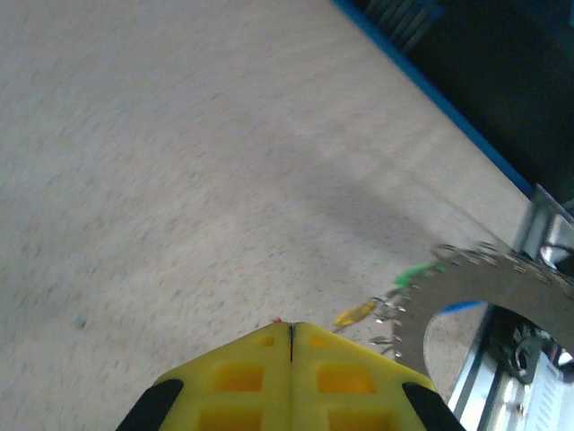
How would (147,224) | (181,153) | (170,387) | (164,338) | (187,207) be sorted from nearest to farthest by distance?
1. (170,387)
2. (164,338)
3. (147,224)
4. (187,207)
5. (181,153)

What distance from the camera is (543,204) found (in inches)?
24.93

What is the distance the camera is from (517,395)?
39.0 centimetres

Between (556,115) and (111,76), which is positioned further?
(556,115)

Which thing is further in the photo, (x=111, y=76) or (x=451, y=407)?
(x=111, y=76)

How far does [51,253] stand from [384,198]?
367mm

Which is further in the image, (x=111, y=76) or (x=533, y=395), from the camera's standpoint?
(x=533, y=395)

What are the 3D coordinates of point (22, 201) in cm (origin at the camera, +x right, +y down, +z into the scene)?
(-21.2, -1.1, 27.7)

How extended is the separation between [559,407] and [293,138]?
1.478 ft

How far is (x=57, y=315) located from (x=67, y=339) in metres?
0.019

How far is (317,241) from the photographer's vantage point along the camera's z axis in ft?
1.246

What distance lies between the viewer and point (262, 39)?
0.518m

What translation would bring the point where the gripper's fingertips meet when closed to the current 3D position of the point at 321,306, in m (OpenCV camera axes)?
(0.033, 0.056, 0.250)

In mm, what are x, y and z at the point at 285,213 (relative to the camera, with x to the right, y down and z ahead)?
(-1, -2, 380)

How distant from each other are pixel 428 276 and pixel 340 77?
0.432m

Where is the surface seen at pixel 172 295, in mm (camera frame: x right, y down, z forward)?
(-95, 67, 290)

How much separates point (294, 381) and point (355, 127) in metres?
0.483

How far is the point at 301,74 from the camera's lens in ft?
1.694

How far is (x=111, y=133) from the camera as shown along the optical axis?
33.9 centimetres

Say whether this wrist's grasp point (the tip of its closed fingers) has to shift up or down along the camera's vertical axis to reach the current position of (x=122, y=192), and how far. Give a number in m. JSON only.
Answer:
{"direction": "up", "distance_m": 0.055}

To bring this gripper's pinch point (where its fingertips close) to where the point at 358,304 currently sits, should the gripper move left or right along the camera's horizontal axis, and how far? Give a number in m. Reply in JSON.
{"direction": "right", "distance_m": 0.073}

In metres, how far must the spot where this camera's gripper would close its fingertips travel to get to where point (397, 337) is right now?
0.155

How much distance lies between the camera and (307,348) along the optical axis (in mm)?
75

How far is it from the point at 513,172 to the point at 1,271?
776mm

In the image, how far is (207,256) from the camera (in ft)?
1.049

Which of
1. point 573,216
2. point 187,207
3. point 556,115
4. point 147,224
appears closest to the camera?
point 147,224

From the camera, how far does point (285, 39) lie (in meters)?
0.544
